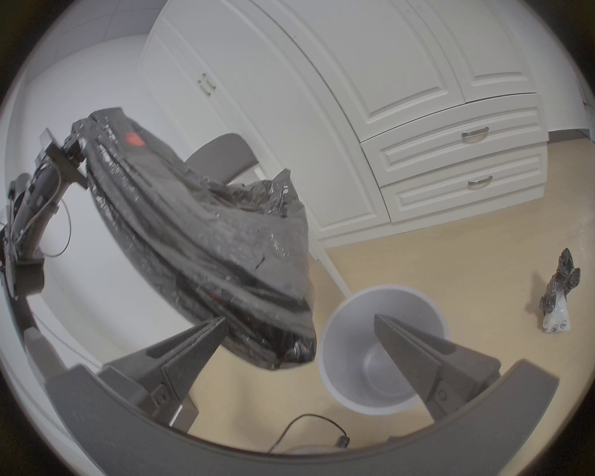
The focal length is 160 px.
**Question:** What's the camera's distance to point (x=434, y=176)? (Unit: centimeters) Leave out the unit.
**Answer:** 44.5

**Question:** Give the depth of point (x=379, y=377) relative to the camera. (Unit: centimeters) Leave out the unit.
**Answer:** 31.4

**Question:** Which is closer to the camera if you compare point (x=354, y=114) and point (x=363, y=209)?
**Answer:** point (x=354, y=114)

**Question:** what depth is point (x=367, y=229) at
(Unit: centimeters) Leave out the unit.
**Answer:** 73.3

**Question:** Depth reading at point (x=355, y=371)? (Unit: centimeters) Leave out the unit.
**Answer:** 31.3

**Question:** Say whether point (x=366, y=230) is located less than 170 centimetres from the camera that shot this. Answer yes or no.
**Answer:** yes

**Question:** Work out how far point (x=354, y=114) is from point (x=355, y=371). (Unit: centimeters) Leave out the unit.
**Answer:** 75.2

